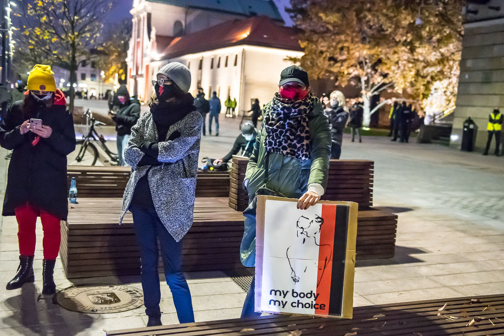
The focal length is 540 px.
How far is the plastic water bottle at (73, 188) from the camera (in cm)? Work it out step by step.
Opposite edges: (72, 177), (72, 203)
Real size ≈ 29.6 cm
Size in the image = 203 - 177 = 26 px
Depth = focal length * real size / size in the image = 540 * 29.6 / 26 = 614.8 cm
